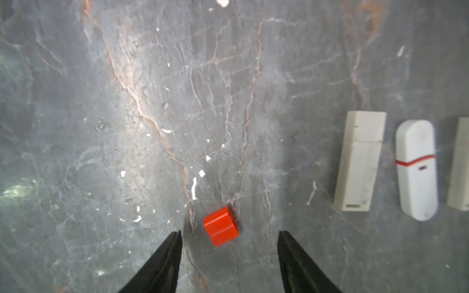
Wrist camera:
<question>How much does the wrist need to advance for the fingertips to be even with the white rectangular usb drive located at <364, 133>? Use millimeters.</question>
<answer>Approximately 23 mm.</answer>
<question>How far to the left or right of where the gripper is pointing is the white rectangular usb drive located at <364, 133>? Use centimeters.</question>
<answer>Right: 7.5 cm.</answer>
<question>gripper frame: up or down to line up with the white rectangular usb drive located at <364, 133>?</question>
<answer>Up.</answer>
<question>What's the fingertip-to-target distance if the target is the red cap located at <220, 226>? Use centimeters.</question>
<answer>Approximately 0.9 cm.</answer>
